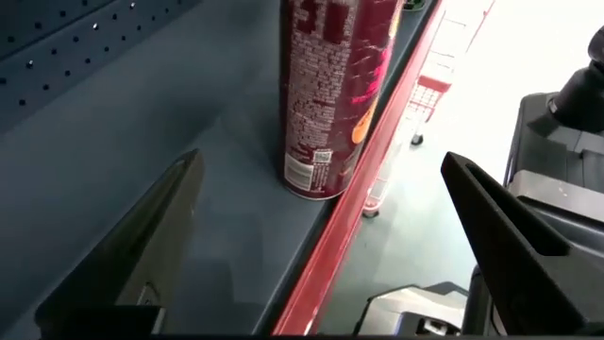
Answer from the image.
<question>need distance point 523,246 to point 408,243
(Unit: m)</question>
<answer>1.251</answer>
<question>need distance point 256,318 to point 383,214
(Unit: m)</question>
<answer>1.177</answer>
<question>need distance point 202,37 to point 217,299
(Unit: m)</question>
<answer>0.327</answer>
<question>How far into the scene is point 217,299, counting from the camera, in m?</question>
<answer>0.210</answer>
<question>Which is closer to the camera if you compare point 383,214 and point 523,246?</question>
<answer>point 523,246</answer>
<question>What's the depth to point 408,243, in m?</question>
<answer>1.244</answer>
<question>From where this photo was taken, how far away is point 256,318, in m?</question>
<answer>0.205</answer>
